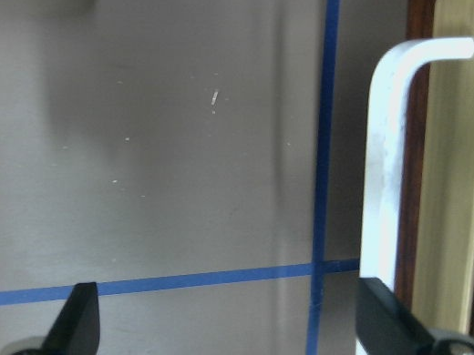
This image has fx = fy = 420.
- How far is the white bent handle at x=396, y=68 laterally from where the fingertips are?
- Right: 75 mm.
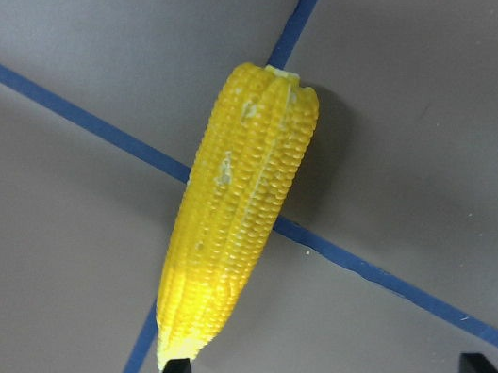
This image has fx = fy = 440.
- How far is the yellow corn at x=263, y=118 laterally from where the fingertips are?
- Left: 24 mm.
